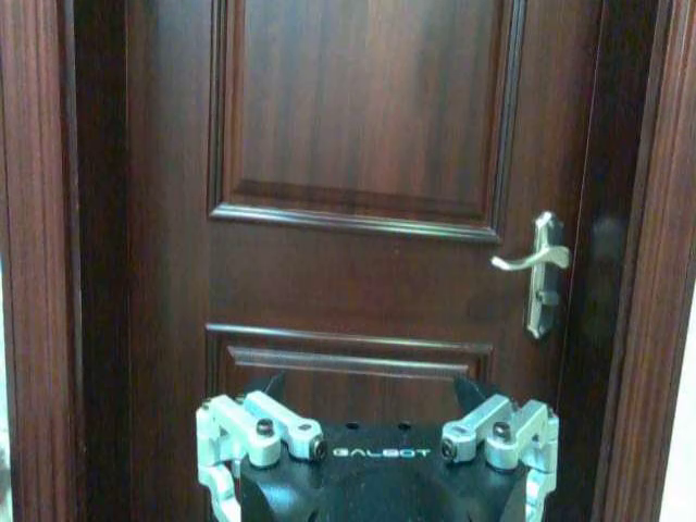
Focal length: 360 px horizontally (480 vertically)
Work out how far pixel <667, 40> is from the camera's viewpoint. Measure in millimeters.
around 409 mm

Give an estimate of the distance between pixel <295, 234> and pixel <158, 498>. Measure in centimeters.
around 38.0 cm

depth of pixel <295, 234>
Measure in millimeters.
around 514 mm

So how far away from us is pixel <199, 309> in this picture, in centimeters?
around 51.9 cm

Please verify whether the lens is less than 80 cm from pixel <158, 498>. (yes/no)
yes

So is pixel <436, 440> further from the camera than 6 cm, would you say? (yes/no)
yes

